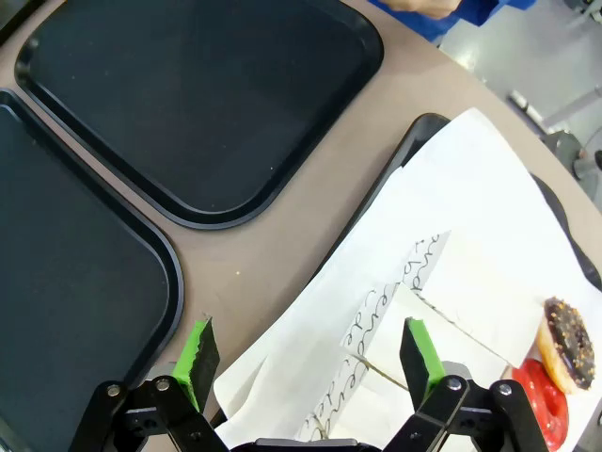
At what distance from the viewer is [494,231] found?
0.839ft

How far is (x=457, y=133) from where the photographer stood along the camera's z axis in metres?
0.258

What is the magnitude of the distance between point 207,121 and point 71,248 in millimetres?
152

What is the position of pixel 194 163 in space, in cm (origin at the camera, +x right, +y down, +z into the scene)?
(-8.4, -5.4, 25.3)

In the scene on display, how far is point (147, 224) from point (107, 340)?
0.315ft

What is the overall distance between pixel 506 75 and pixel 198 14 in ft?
4.790

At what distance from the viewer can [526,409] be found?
76 mm

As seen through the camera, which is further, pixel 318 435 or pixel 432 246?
pixel 432 246

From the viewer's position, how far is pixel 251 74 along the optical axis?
270mm

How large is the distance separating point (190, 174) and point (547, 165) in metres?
0.358

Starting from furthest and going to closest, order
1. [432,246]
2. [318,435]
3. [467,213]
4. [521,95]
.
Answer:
[521,95] → [467,213] → [432,246] → [318,435]

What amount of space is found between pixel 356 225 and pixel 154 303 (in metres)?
0.158

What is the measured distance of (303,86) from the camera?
272 millimetres

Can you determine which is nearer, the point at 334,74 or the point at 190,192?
the point at 190,192

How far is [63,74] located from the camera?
0.250 metres

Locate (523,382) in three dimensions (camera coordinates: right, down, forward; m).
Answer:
(0.169, 0.114, 0.203)

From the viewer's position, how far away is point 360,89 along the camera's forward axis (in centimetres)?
27.7

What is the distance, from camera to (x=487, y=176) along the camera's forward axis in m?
0.260

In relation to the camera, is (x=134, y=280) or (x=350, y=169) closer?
(x=134, y=280)

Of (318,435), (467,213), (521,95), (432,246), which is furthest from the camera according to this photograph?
(521,95)

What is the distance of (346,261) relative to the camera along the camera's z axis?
22.3cm

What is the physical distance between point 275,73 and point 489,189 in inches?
8.27

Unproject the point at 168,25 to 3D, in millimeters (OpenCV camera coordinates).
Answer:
(-130, -202, 272)
